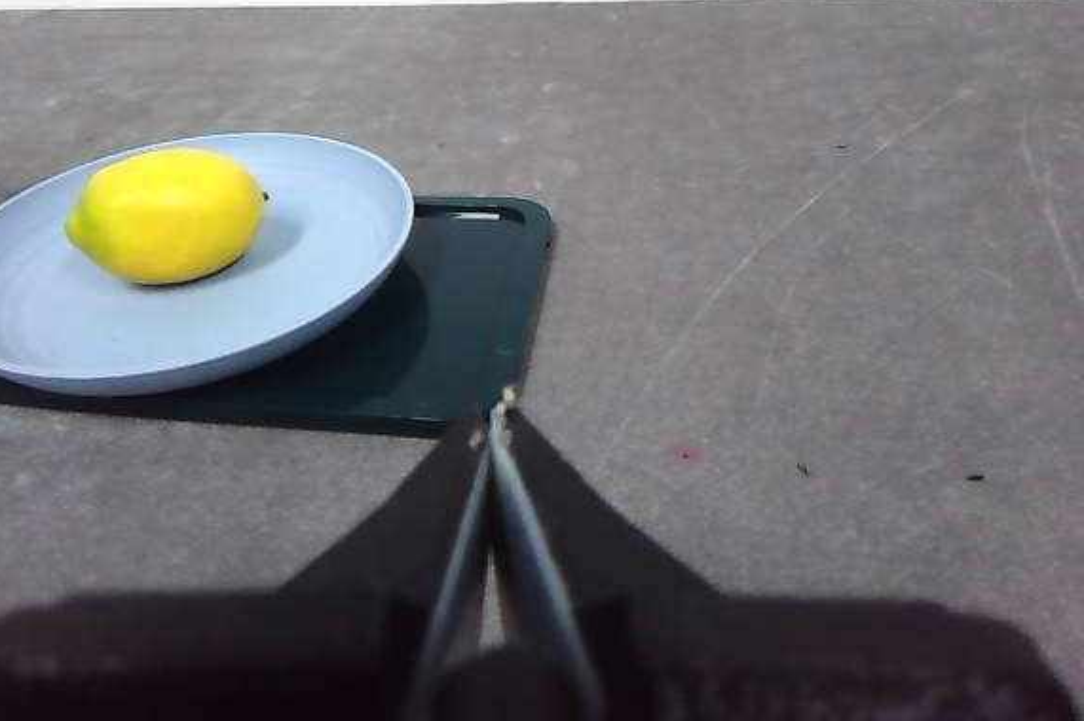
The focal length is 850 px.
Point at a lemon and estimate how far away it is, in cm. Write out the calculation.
Position in the image: (166, 215)
Edge pixels: (157, 151), (175, 281)
Size in pixels = sqrt((175 - 157)^2 + (281 - 151)^2) = 131 px
Physical size ≈ 5.4 cm
Depth = focal length * physical size / size in pixels = 850 * 5.4 / 131 = 35.0 cm
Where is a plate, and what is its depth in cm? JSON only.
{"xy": [304, 277], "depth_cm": 37.3}
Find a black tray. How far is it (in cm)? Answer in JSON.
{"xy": [458, 315], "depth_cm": 35.2}
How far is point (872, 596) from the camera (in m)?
0.238
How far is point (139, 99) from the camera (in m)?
0.590
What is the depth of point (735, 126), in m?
0.498
